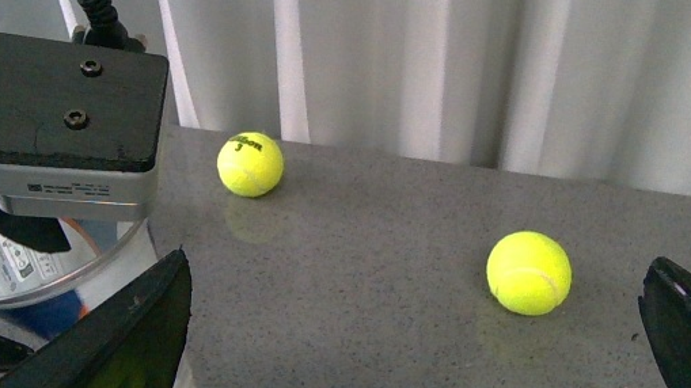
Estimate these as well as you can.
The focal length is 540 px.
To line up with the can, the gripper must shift left.
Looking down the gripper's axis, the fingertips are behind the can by 2.7in.
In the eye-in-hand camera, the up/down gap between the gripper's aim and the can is 2.9in down.
